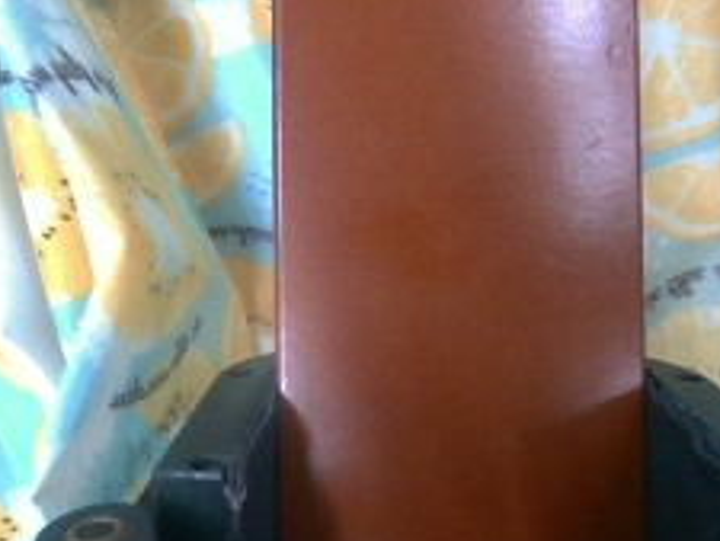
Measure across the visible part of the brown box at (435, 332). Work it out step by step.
Physical span ≈ 4.4 cm
Edge pixels: (280, 332), (641, 332)
Span in the image = 641 - 280 = 361 px
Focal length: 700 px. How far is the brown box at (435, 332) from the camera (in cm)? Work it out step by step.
Distance = focal length · physical span / span in the image = 700 · 4.4 / 361 = 8.5 cm
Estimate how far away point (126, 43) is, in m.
0.183
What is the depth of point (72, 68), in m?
0.118
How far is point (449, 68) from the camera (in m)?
0.086
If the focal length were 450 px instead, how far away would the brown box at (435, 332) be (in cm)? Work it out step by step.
Distance = focal length · physical span / span in the image = 450 · 4.4 / 361 = 5.5 cm
